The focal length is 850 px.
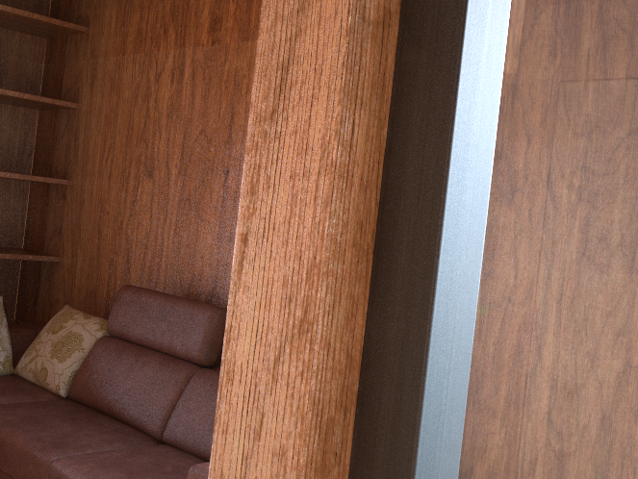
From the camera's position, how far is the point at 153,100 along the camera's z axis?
12.0 feet

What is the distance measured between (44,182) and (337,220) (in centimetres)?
366

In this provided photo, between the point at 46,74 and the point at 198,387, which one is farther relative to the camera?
the point at 46,74

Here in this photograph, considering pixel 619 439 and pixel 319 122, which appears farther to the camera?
pixel 319 122

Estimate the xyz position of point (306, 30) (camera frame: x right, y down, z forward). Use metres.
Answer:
(-0.01, -0.16, 0.64)

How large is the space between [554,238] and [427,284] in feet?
0.31

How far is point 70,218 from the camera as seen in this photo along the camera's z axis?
13.4 ft

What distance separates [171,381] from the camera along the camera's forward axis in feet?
9.60

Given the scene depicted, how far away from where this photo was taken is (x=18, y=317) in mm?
4395

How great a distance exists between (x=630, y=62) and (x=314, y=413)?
0.32 meters

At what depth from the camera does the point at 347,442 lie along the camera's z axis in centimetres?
65

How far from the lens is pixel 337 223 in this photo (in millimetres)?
624

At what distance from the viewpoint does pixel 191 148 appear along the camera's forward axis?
3.46m

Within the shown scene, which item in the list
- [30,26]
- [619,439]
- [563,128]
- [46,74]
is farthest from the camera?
[46,74]

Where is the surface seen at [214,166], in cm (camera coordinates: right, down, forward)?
(-42, -29, 335)

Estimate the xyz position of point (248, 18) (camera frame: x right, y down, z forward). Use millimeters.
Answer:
(-271, -853, 3260)

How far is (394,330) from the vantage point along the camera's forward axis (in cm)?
64

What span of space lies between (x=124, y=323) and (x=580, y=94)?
2883mm

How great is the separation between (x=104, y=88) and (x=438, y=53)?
356 centimetres

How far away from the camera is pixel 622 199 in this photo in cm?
55

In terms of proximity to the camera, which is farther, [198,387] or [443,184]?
[198,387]

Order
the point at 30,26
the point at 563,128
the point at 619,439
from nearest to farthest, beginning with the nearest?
the point at 619,439 < the point at 563,128 < the point at 30,26

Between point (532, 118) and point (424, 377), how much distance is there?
197 mm
